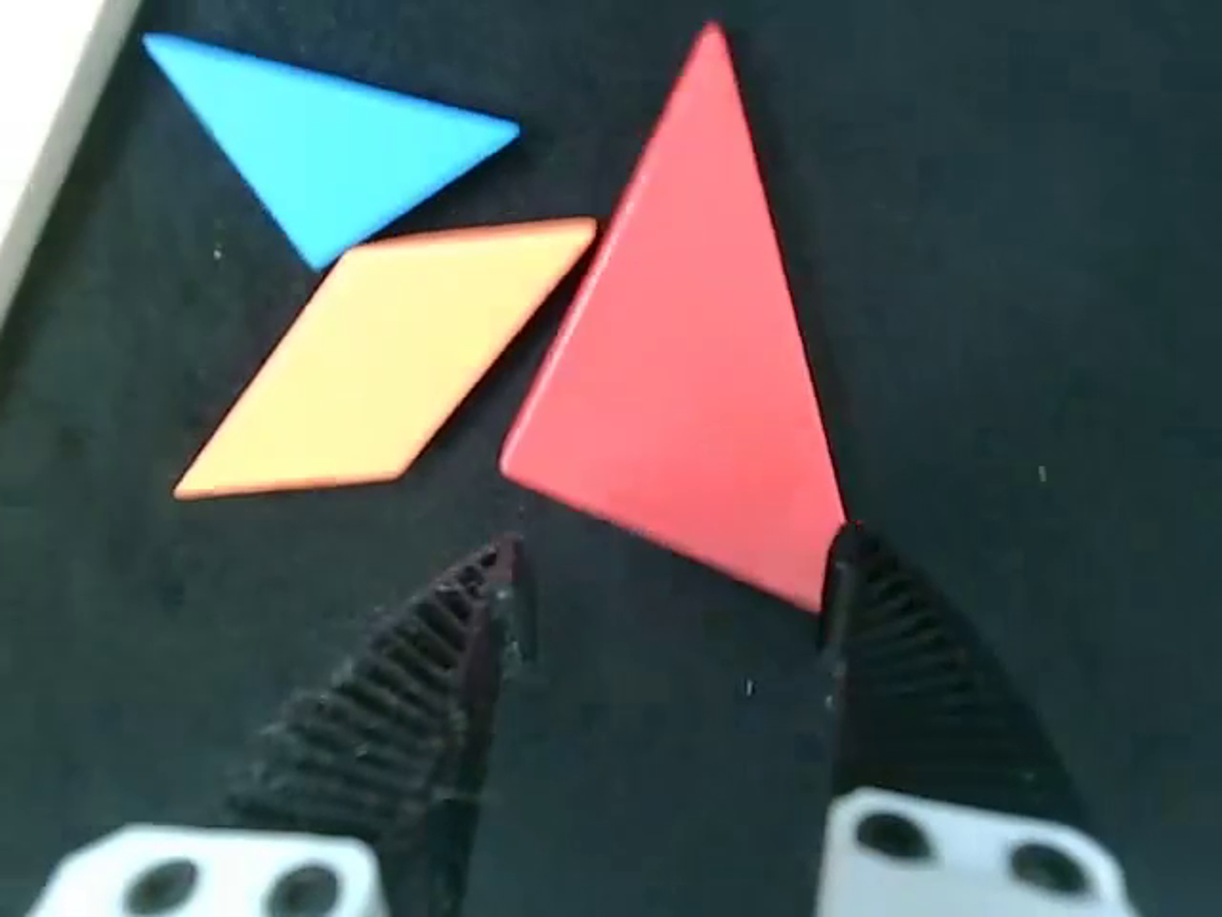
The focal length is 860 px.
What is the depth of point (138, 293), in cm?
13.4
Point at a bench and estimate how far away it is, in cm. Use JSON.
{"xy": [1068, 232], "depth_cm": 13.3}
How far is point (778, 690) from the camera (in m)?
0.168
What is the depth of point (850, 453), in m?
0.148
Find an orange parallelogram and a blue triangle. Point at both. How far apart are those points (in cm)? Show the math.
Orange parallelogram: pixel (394, 354), depth ≈ 13.3 cm
Blue triangle: pixel (325, 132), depth ≈ 11.8 cm
Offset in the image plane ≈ 2.9 cm
Depth offset = 13.3 - 11.8 = 1.5 cm
Straight-line distance = √(offset in the image plane² + depth offset²) = √(2.9² + 1.5²) = 3.3 cm
